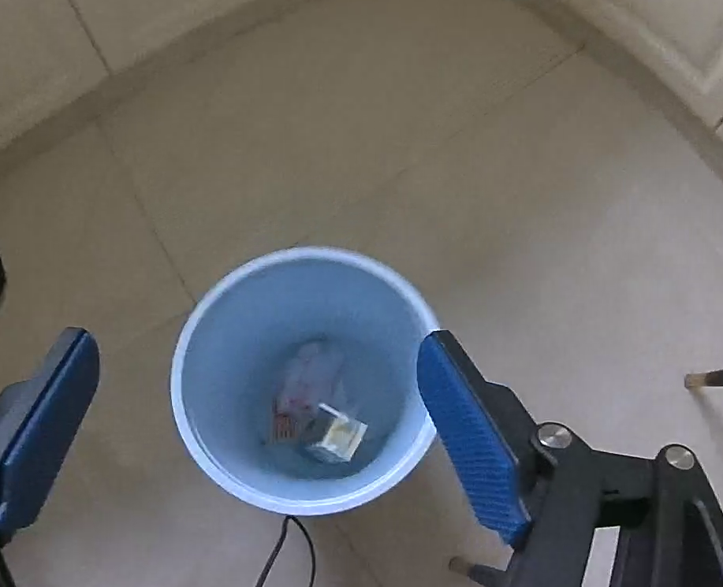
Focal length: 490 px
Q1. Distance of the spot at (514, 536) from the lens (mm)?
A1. Roughly 76 millimetres

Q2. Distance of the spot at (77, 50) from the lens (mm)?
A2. Roughly 693 millimetres

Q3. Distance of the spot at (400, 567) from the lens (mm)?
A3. Roughly 589 millimetres

